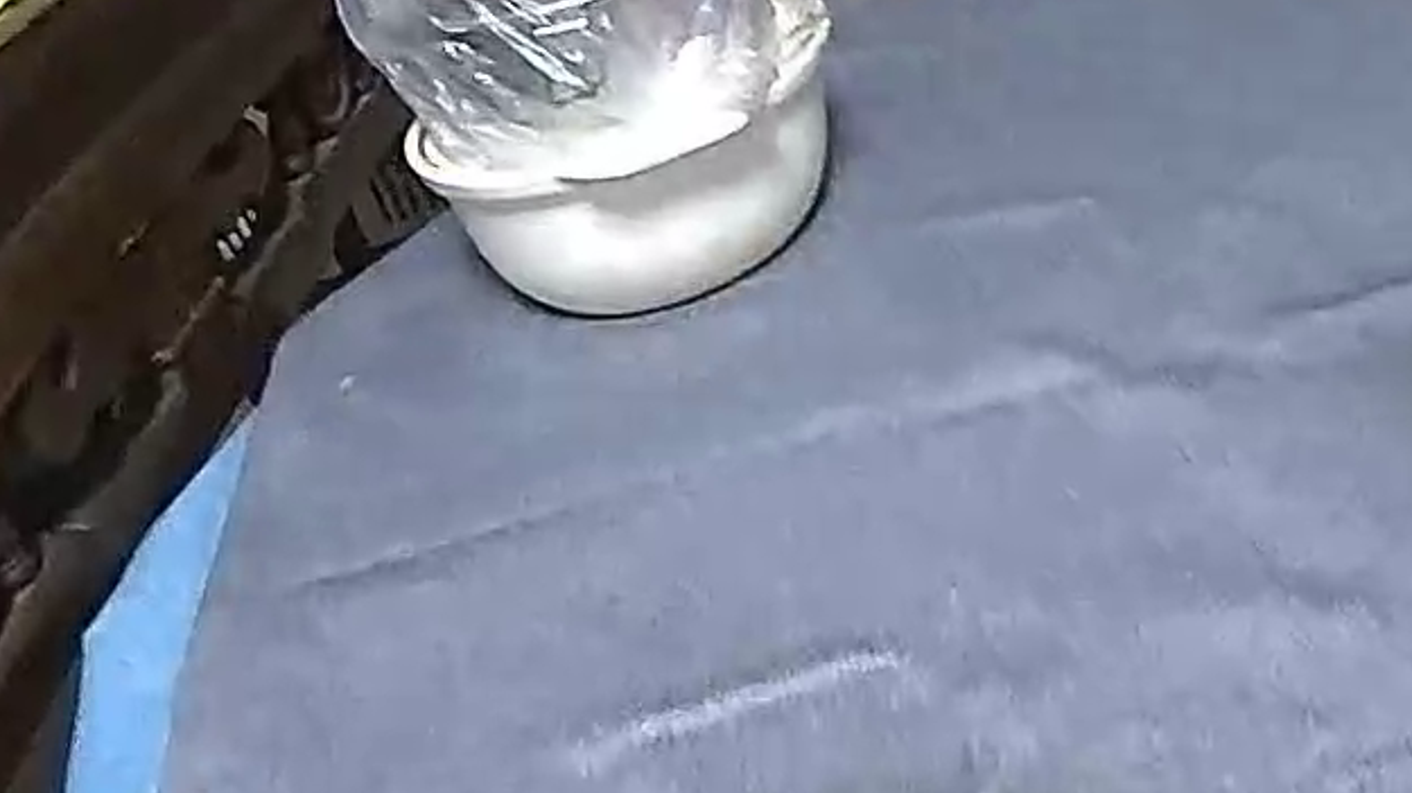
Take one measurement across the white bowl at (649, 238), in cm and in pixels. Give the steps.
Physical size ≈ 14.5 cm
Edge pixels: (472, 239), (826, 123)
Size in pixels = √((826 - 472)² + (239 - 123)²) = 373 px
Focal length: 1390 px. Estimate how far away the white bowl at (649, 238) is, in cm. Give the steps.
Distance = focal length · physical size / size in pixels = 1390 · 14.5 / 373 = 54.0 cm
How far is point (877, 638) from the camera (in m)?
0.386
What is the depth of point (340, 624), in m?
0.435
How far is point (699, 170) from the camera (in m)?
0.488
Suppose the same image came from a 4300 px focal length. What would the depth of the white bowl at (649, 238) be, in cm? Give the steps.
Distance = focal length · physical size / size in pixels = 4300 · 14.5 / 373 = 167.2 cm
